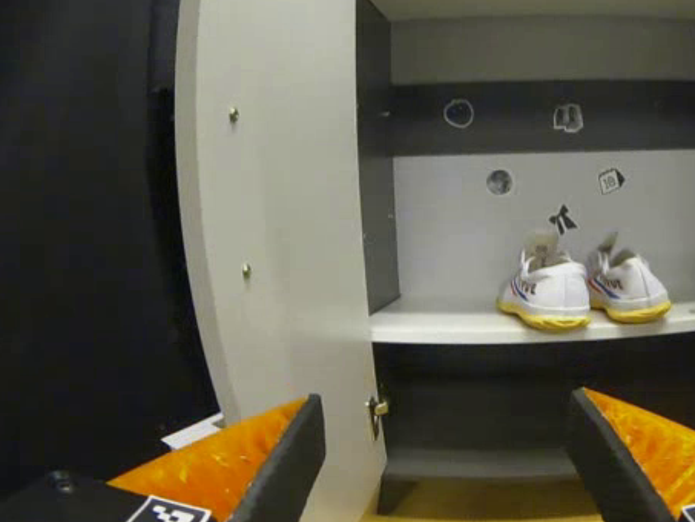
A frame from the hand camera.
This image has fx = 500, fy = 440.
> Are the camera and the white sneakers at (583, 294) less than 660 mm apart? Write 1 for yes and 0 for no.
1
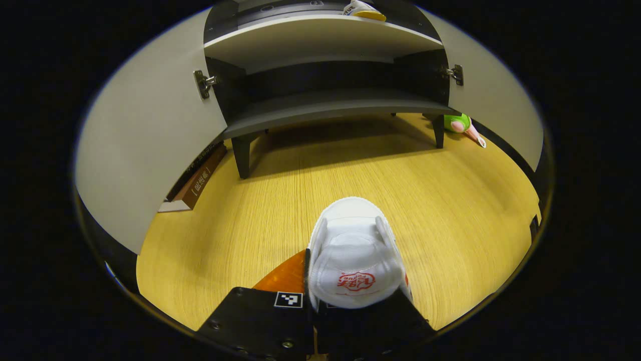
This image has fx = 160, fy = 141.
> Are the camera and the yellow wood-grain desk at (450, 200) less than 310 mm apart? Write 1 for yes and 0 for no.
1
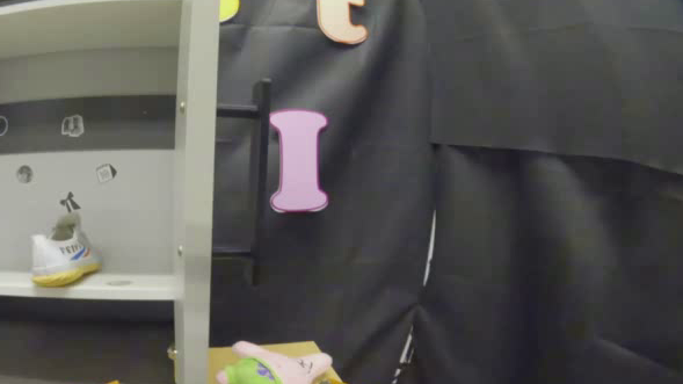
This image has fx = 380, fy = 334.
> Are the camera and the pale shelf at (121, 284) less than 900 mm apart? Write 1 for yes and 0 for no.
1
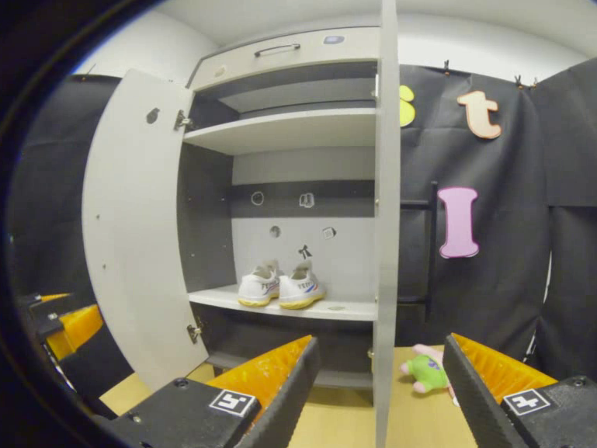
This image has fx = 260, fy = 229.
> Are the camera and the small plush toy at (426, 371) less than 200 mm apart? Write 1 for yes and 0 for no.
0
